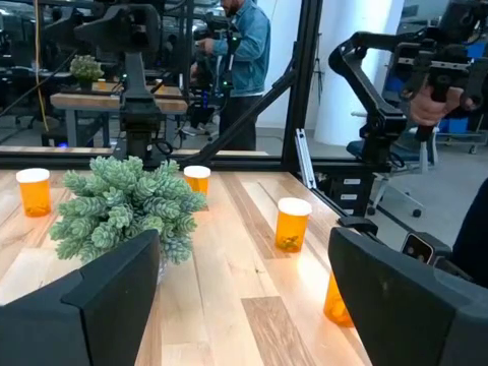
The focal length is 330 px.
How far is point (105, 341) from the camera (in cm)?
6.8
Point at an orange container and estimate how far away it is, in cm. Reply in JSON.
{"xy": [31, 177], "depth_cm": 50.9}
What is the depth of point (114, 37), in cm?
45.2
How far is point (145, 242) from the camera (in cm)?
9.3
